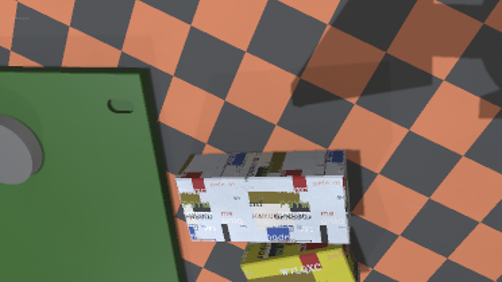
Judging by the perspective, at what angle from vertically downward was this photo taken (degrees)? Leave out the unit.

32

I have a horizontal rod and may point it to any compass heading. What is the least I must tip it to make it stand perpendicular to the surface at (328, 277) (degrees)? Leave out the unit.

90

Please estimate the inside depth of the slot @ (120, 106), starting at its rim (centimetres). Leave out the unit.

0.3

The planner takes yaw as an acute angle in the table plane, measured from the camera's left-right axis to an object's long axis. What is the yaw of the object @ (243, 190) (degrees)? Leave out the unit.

10

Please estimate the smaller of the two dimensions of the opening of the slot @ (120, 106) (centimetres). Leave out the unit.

0.9

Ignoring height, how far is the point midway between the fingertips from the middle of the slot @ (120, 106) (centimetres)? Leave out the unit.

9.6

